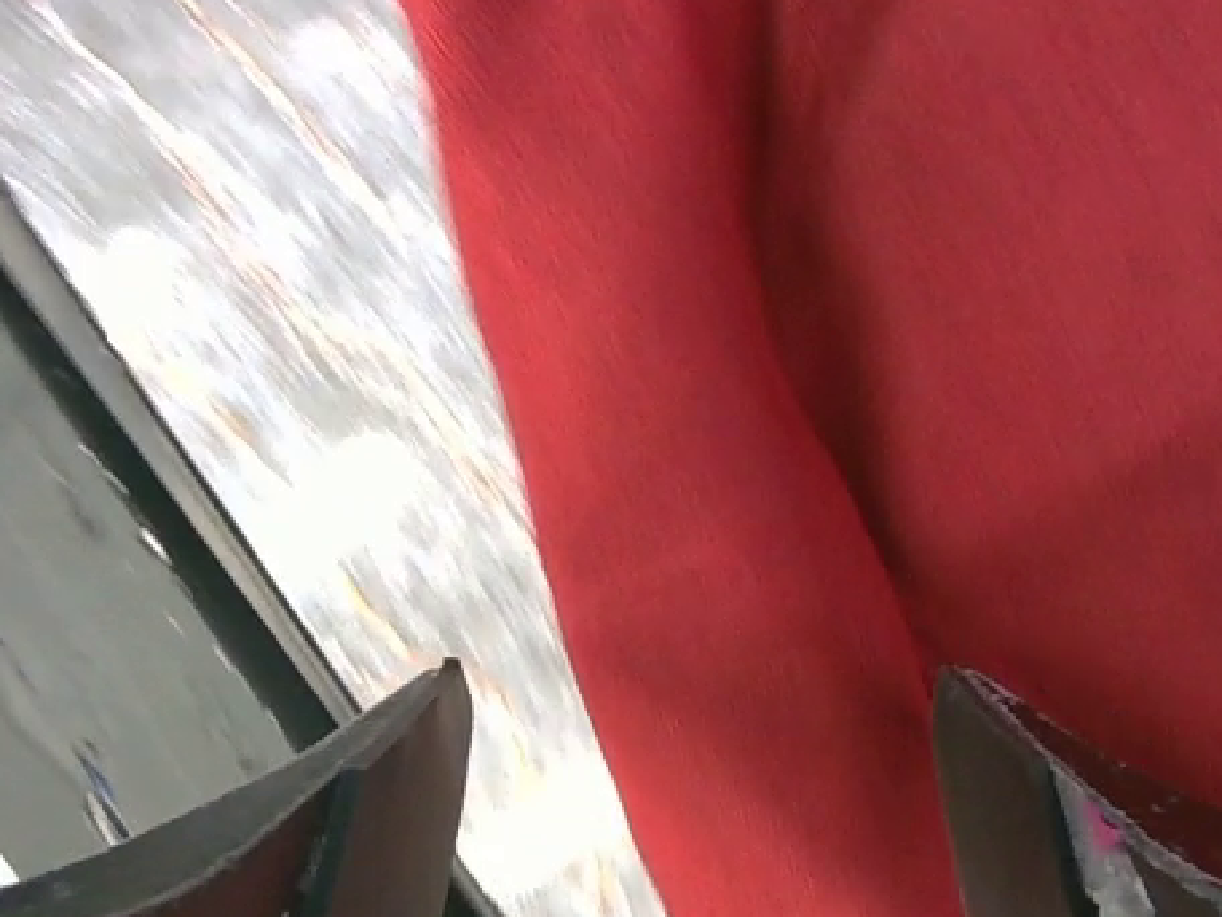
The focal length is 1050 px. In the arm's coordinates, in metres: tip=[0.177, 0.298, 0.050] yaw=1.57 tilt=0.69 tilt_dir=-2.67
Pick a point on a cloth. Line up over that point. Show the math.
Cloth: at (1049, 296)
Spot straight below the gripper: (730, 661)
Error right in the picture ≈ 0.041 m
Error up in the picture ≈ 0.055 m
Picture right, in the arm's axes = (cos(yaw), sin(yaw)) = (cos(1.57), sin(1.57)) = (0.001, 1.000)
Picture up, in the arm's axes = (-sin(yaw), cos(yaw)) = (-1.000, 0.001)
Move = error right × picture right + error up × picture up = 0.041 × (0.001, 1.000) + 0.055 × (-1.000, 0.001) = (-0.055, 0.041) m
Target = tip + move = (0.177, 0.298) + (-0.055, 0.041) = (0.122, 0.339) m
Distance to move = √((-0.055)² + 0.041²) = 0.069 m
Already lined up (within 0.02 m)? 0.069 ≥ 0.02, so no
